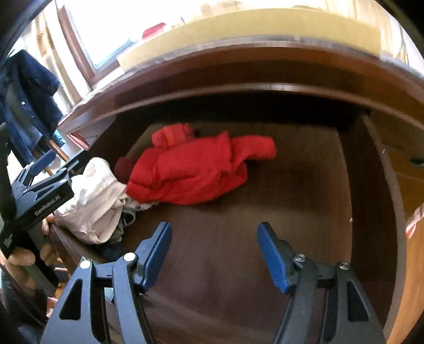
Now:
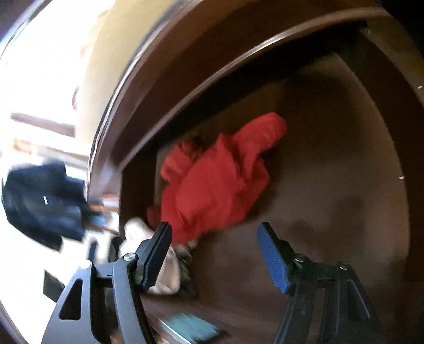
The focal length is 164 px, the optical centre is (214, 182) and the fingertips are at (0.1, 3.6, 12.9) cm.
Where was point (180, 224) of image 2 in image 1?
[150, 180]
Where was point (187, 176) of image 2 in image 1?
[178, 146]
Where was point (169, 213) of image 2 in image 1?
[144, 167]
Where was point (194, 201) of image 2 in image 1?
[177, 165]
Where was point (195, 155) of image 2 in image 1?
[190, 138]
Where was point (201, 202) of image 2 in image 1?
[183, 167]
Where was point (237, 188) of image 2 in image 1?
[225, 168]
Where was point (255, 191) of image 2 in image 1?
[231, 183]
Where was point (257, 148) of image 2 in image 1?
[249, 152]
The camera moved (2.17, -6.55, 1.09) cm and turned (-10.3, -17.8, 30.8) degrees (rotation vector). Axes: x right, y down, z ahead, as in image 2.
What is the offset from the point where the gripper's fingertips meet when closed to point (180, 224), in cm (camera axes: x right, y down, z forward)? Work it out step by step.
In image 1: (150, 180)
Lens distortion: small
Without the rotation = (150, 180) rotated by (10.3, 17.8, -30.8) degrees = (202, 171)
Disparity in y = 171 − 224 = -53 px
Pixels from centre = 171 − 182 = -11 px
Depth = (focal length × move down − pixels from centre × move ahead) / disparity = (164 × (-6.55) − (-11) × 1.09) / (-53) = (-1074.2 − (-11.99)) / (-53) = -1062.21 / (-53) = 20.0 cm
Right of the camera ≈ -4.3 cm
Down from the camera ≈ 5.4 cm
From the fingertips = (right, down, depth) − fingertips = (-4.3, 5.4, 20.0) − (0.1, 3.6, 12.9) = (-4.4, 1.8, 7.1) cm
Would the fingertips close on that exact spot? no
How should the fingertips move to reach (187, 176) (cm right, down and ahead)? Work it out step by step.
In image 1: (178, 146)
Lens distortion: small
Without the rotation = (178, 146) rotated by (10.3, 17.8, -30.8) degrees = (205, 128)
Disparity in y = 128 − 176 = -48 px
Pixels from centre = 128 − 182 = -54 px
Depth = (focal length × move down − pixels from centre × move ahead) / disparity = (164 × (-6.55) − (-54) × 1.09) / (-48) = (-1074.2 − (-58.86)) / (-48) = -1015.34 / (-48) = 21.2 cm
Right of the camera = (x − centre x) × depth / focal length = (187 − 214) × 21.2 / 164 = -3.5 cm
Down from the camera = (y − centre y) × depth / focal length = (176 − 182) × 21.2 / 164 = -0.8 cm
From the fingertips = (right, down, depth) − fingertips = (-3.5, -0.8, 21.2) − (0.1, 3.6, 12.9) = (-3.6, -4.4, 8.3) cm
Would the fingertips close on that exact spot? no
